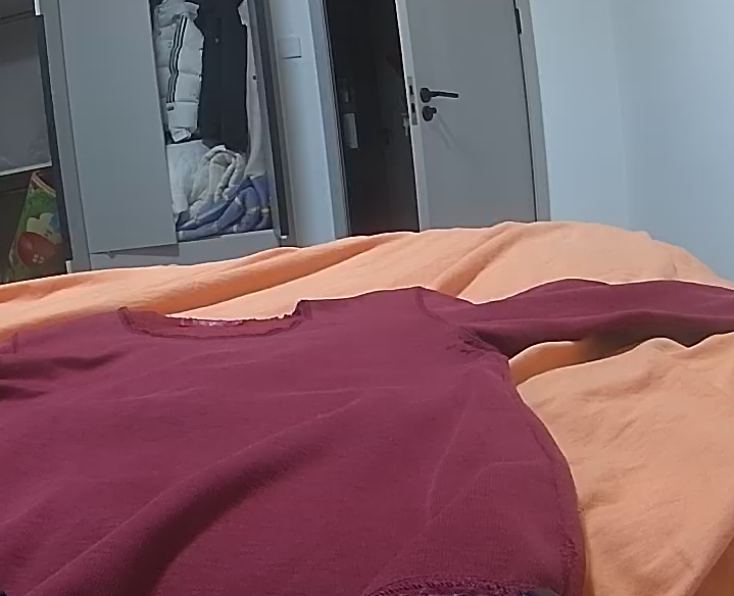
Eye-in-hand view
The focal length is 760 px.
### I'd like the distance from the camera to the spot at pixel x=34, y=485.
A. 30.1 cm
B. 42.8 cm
A.

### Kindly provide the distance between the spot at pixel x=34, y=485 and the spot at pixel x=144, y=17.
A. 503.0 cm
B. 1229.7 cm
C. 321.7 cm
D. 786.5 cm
C.

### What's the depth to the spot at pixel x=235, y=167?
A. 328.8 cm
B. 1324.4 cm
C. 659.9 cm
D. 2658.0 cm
A.

